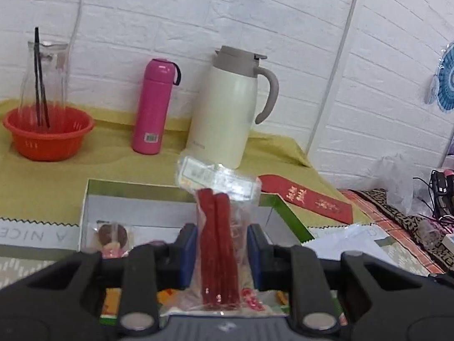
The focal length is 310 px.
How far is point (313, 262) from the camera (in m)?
0.088
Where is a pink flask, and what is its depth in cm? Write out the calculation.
Pixel: (163, 73)
Endpoints: (140, 153), (167, 60)
Apparent span = √((167 - 140)² + (153 - 60)²) = 97 px
Actual span ≈ 20.2 cm
Depth = focal length · actual span / apparent span = 310 · 20.2 / 97 = 64.6 cm
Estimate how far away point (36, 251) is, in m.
0.304
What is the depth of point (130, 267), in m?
0.081
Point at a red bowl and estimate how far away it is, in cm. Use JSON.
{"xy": [40, 147], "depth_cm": 46.6}
